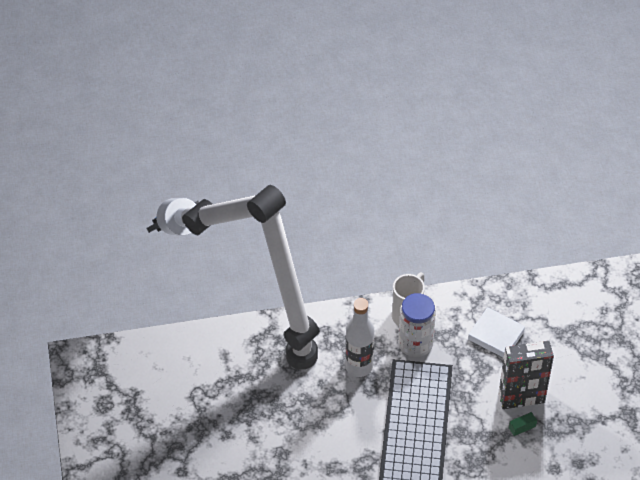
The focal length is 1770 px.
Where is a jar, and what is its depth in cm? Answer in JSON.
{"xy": [417, 325], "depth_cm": 372.2}
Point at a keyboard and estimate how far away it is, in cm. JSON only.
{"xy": [416, 421], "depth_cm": 371.0}
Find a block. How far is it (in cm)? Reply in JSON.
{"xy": [522, 424], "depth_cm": 368.8}
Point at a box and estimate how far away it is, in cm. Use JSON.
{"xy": [496, 332], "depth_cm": 383.6}
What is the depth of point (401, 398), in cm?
374.4
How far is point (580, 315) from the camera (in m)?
3.889
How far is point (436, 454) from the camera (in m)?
3.659
